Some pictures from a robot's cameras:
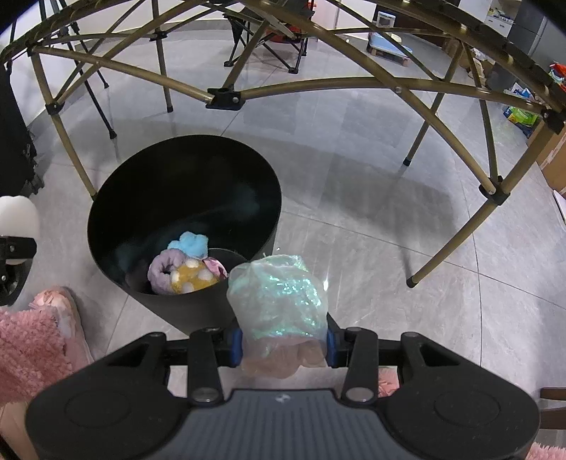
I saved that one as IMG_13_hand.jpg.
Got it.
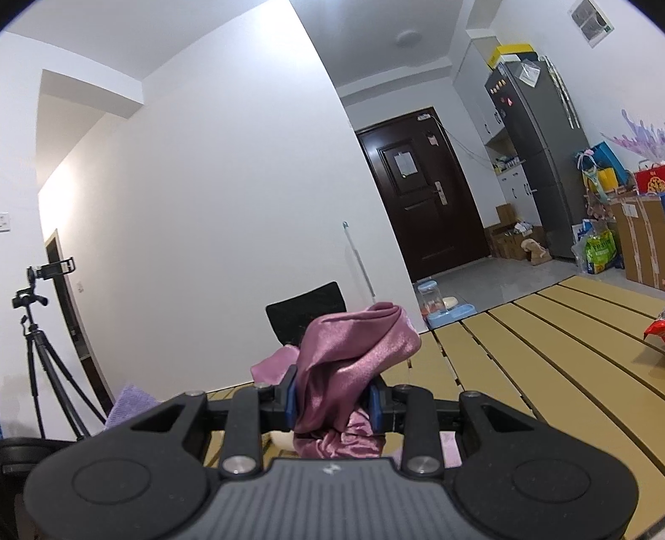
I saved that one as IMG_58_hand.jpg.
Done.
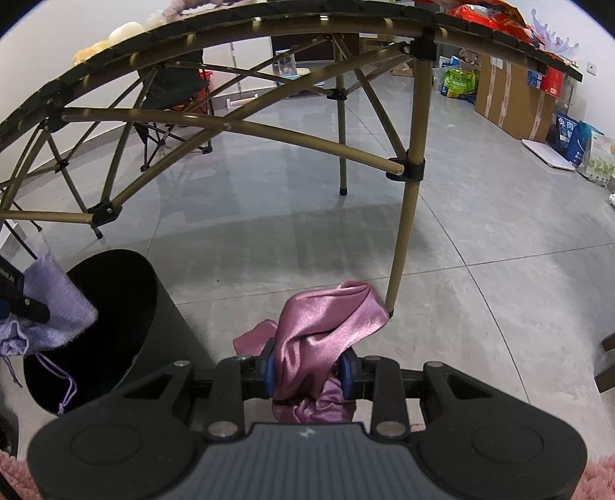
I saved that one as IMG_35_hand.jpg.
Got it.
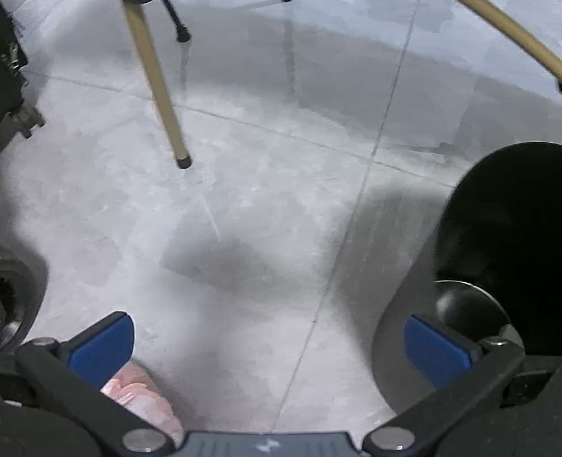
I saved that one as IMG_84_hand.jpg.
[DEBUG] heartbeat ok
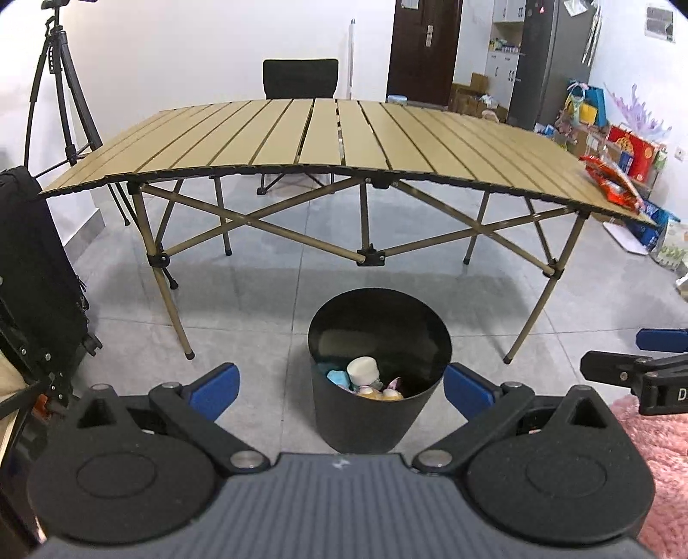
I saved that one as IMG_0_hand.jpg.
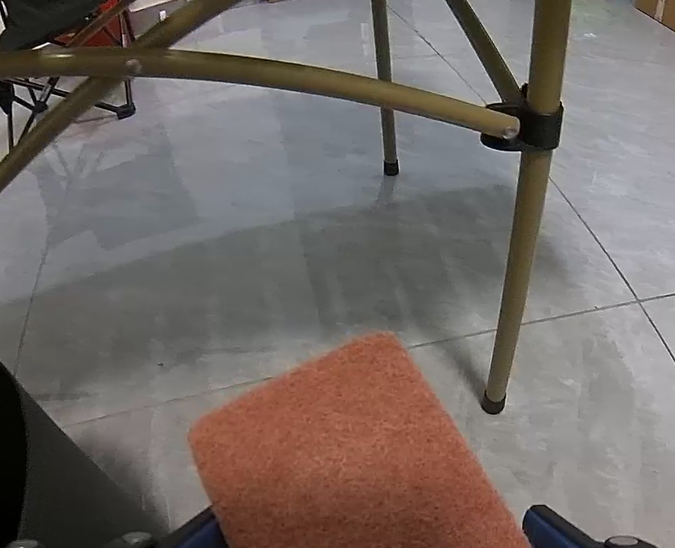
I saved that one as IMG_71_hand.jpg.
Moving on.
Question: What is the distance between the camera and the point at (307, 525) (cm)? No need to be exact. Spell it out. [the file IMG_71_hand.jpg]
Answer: eleven centimetres

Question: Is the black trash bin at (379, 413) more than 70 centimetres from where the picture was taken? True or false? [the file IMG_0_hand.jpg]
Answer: false

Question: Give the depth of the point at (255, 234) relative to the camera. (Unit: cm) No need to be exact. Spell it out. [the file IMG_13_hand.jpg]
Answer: forty-two centimetres

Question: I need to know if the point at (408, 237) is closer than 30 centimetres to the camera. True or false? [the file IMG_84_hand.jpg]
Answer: false

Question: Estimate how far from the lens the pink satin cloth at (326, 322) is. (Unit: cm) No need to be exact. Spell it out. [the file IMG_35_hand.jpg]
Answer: twelve centimetres

